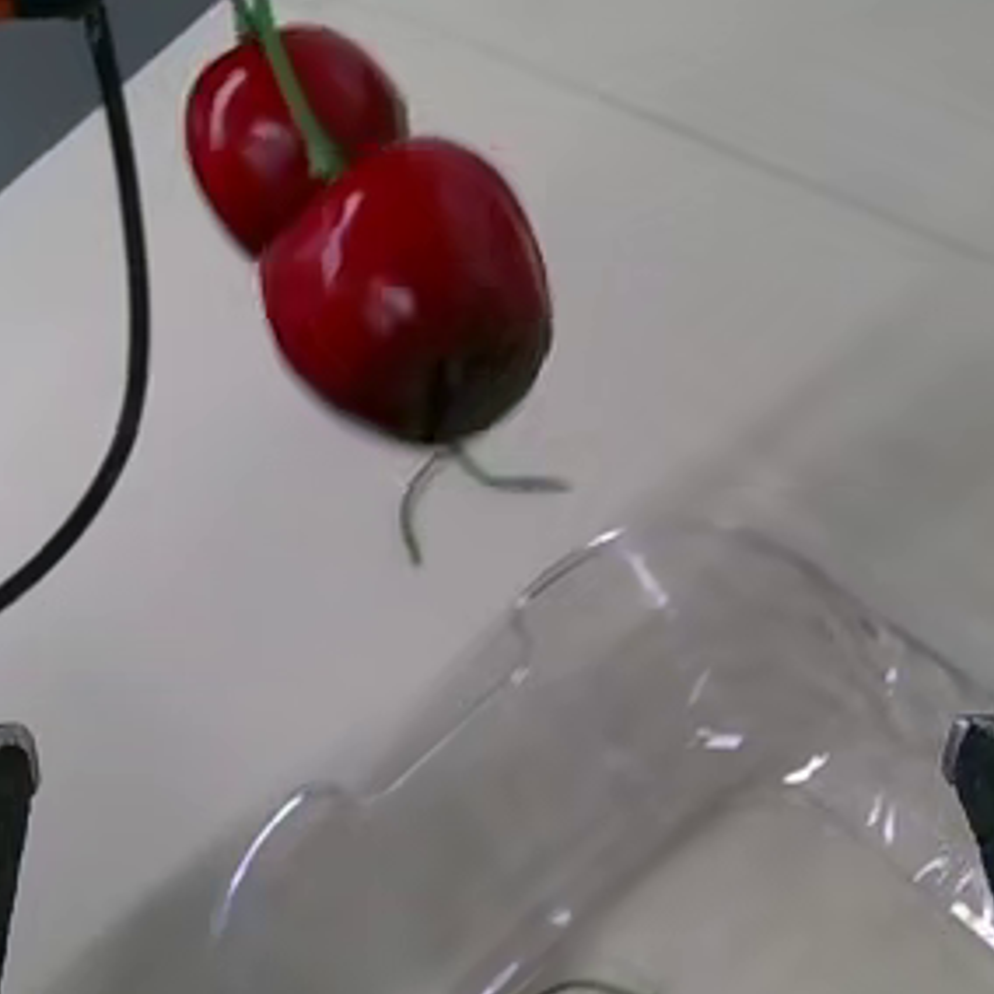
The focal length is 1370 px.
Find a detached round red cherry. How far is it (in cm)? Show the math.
Position in the image: (404, 288)
Edge pixels: (319, 195), (522, 398)
Span in the image = √((522 − 319)² + (398 − 195)²) = 287 px
Real span ≈ 3.0 cm
Depth = focal length × real span ÷ span in the image = 1370 × 3.0 ÷ 287 = 14.3 cm
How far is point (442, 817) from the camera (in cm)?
36.3
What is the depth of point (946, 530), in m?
0.336
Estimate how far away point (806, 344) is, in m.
0.392
